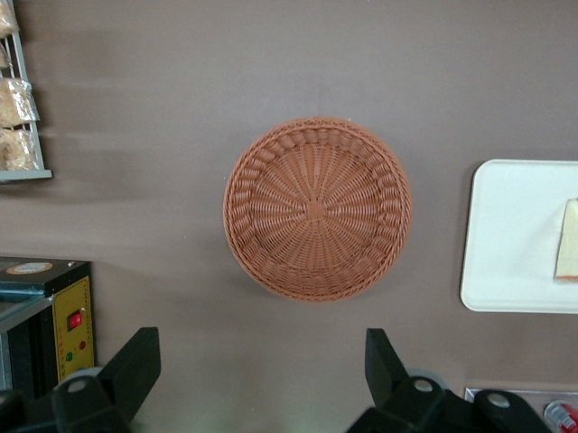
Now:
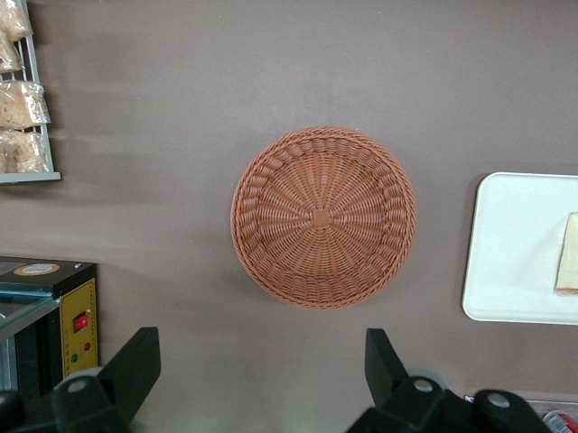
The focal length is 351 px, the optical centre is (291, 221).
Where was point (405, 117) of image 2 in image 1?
[397, 106]
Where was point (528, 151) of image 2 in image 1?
[524, 137]
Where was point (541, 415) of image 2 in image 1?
[542, 409]
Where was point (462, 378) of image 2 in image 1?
[462, 370]
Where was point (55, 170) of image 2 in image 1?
[46, 167]
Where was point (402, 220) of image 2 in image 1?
[397, 210]
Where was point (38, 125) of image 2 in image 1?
[27, 123]
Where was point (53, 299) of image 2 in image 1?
[45, 296]
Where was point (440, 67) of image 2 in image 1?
[432, 54]
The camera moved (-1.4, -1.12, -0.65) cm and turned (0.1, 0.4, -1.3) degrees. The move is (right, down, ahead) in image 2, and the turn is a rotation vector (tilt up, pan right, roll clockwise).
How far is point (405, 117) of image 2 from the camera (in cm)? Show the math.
In image 1: (397, 106)
Lens distortion: small
Without the rotation = (397, 106) rotated by (-0.1, -0.4, 1.3) degrees = (397, 109)
Shift in x = 397 - 405 = -8 px, too small to triangulate
Estimated depth ≈ 57.6 cm
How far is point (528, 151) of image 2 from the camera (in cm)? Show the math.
In image 1: (524, 137)
Lens distortion: small
Without the rotation = (524, 137) rotated by (-0.1, -0.4, 1.3) degrees = (522, 143)
Shift in y = 143 - 151 = -8 px, too small to triangulate
Estimated depth ≈ 58.3 cm
